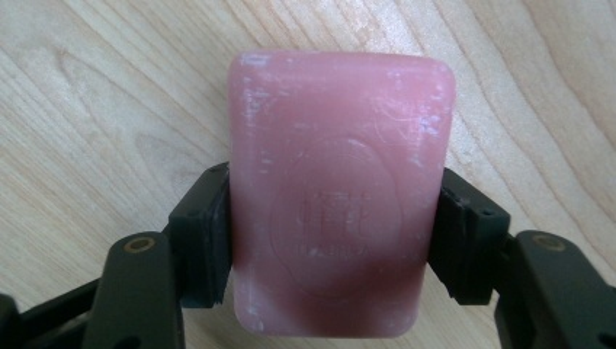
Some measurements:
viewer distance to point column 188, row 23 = 3.6 inches
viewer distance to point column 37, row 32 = 3.6 inches
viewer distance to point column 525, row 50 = 3.7 inches
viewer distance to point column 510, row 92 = 3.8 inches
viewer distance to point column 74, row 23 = 3.6 inches
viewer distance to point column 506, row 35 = 3.7 inches
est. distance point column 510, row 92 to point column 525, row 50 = 0.5 inches
